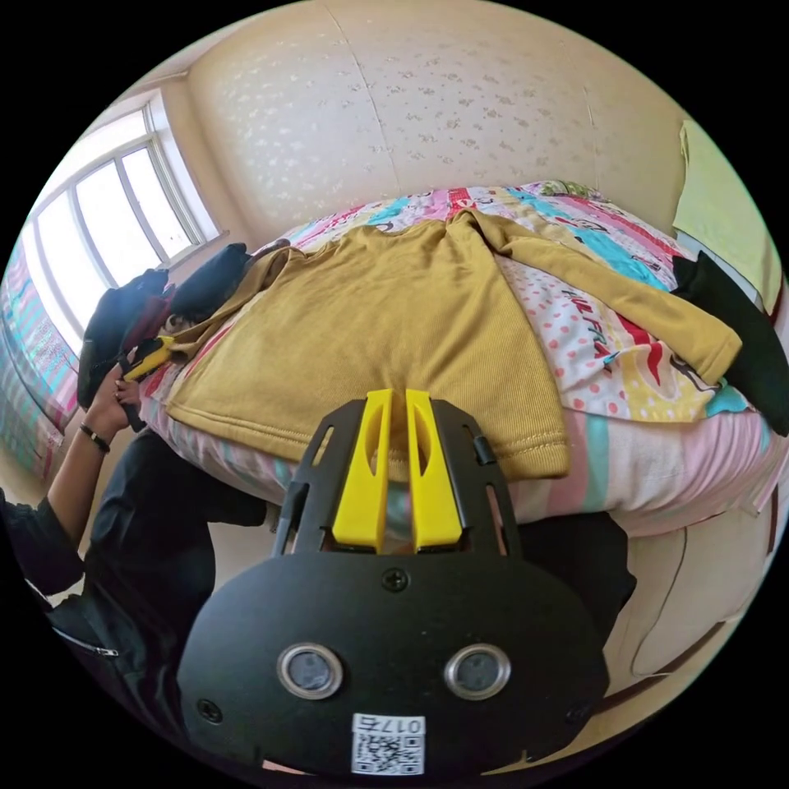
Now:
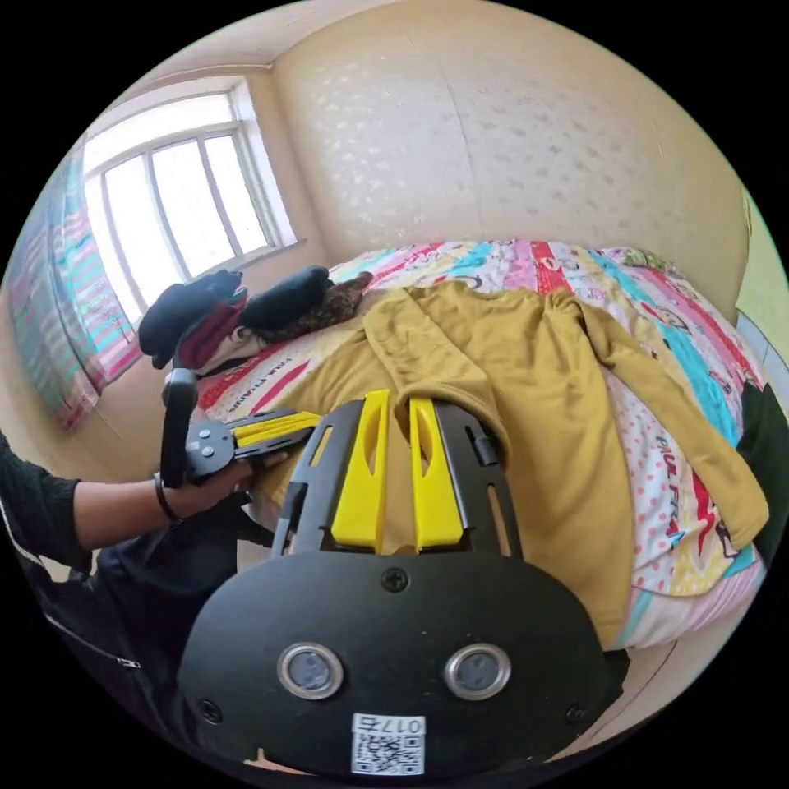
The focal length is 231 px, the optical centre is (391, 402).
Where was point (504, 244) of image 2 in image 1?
[422, 195]
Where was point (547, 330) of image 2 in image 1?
[447, 242]
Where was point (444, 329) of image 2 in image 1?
[351, 265]
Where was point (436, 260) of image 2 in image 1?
[354, 219]
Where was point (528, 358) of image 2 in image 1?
[424, 263]
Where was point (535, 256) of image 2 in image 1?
[451, 199]
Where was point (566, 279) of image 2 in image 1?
[477, 210]
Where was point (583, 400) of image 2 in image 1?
[473, 274]
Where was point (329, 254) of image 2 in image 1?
[253, 238]
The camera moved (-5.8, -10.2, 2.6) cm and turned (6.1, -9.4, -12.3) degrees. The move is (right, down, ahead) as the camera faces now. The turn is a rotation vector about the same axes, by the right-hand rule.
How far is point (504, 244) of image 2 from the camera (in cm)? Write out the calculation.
Same point in image 1: (422, 195)
Lens distortion: too large to triangulate
Estimated depth: about 108.6 cm
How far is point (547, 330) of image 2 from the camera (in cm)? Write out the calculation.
Same point in image 1: (447, 242)
Lens distortion: too large to triangulate
Estimated depth: about 35.8 cm
